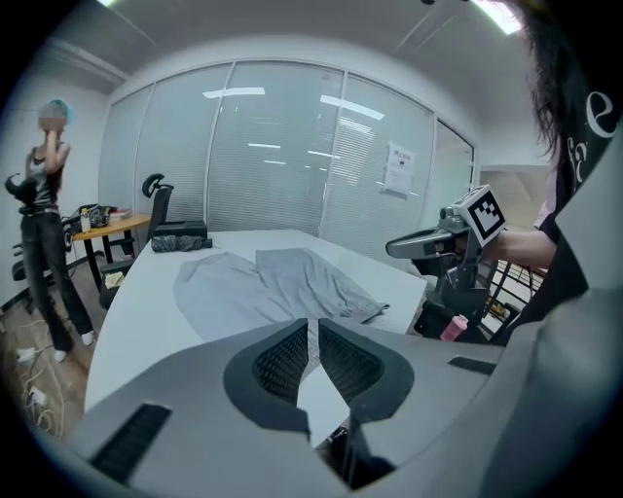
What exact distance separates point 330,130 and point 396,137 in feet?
2.19

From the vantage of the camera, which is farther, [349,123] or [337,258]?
[349,123]

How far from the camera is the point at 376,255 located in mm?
1474

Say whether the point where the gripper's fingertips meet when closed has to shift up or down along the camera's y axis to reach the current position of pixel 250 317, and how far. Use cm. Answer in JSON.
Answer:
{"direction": "down", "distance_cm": 8.6}

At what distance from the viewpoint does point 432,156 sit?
118.4cm

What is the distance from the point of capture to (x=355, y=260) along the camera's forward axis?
2.320 ft

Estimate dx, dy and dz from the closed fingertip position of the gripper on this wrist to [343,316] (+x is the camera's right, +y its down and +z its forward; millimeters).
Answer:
(62, 103, 203)

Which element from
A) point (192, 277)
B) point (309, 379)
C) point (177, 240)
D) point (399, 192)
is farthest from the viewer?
point (399, 192)

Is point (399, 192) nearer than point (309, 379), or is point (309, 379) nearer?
point (309, 379)

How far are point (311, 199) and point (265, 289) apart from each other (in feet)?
3.42

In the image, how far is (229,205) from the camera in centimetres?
119.4

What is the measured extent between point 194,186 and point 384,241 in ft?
6.34

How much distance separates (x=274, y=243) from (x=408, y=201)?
1.40 meters

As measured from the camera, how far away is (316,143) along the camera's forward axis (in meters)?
1.10

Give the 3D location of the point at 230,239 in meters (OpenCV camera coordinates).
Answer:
(-0.435, -0.045, 0.719)

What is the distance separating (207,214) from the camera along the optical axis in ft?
3.91

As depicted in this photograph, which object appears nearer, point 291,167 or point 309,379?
point 309,379

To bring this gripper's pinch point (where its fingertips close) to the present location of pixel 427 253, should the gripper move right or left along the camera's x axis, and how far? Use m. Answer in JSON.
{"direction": "right", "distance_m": 0.161}

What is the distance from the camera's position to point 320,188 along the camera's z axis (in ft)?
4.02

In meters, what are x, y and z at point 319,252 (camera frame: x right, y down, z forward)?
(0.037, 0.021, 0.741)

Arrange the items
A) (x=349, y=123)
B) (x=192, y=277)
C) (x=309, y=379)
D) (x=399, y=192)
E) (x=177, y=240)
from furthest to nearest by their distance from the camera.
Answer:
(x=399, y=192)
(x=349, y=123)
(x=177, y=240)
(x=192, y=277)
(x=309, y=379)

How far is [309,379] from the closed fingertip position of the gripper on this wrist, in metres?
0.16

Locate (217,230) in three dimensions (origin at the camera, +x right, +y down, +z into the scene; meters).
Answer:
(-0.899, -0.173, 1.250)

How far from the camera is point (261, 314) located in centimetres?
28.2

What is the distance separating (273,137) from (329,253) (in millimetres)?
1096

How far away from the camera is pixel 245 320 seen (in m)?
0.26

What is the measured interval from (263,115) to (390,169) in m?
1.26
